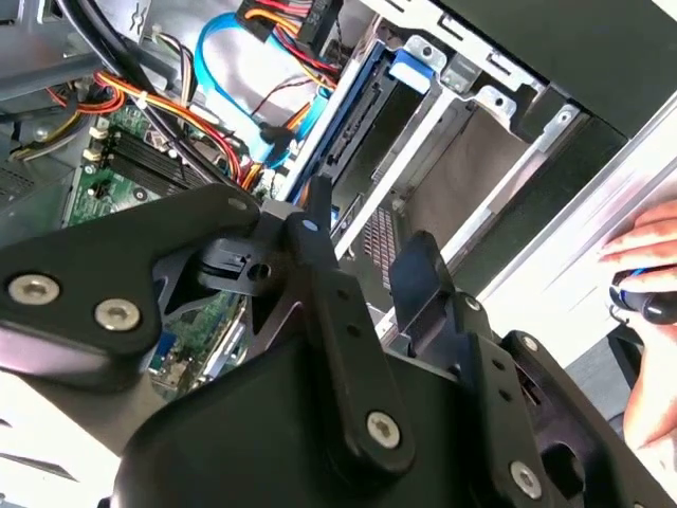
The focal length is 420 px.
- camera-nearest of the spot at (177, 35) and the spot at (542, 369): The spot at (542, 369).
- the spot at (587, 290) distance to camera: 0.41 m.
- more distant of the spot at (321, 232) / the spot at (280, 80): The spot at (280, 80).
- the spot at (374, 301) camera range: 0.23 m.
